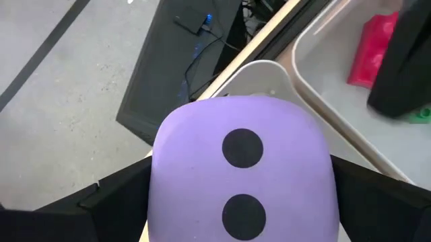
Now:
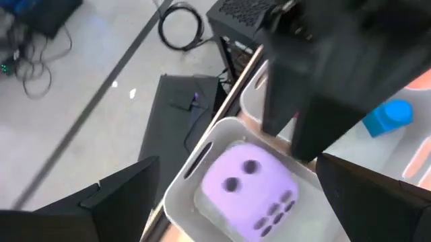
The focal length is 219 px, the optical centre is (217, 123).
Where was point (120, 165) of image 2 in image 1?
[110, 80]
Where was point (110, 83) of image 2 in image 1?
out of view
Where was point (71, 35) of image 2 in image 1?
out of view
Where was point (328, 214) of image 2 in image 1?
hidden
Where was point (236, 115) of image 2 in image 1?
[273, 61]
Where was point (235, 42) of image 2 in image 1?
out of view
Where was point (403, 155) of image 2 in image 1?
out of view
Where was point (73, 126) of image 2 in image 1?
[58, 22]
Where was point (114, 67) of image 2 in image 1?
out of view
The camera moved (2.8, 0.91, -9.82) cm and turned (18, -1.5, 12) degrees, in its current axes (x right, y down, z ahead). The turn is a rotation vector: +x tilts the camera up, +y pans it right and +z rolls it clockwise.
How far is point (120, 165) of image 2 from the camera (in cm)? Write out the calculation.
Match in image 1: (110, 80)
Lens distortion: small
Without the rotation = (110, 80) rotated by (-18, 1.5, -12) degrees = (117, 172)
Disparity in y = 172 - 165 = 7 px, too small to triangulate
Depth by eye ≈ 128.7 cm
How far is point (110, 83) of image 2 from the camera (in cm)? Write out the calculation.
Match in image 1: out of view, so can't triangulate
Depth by eye ≈ 149.2 cm
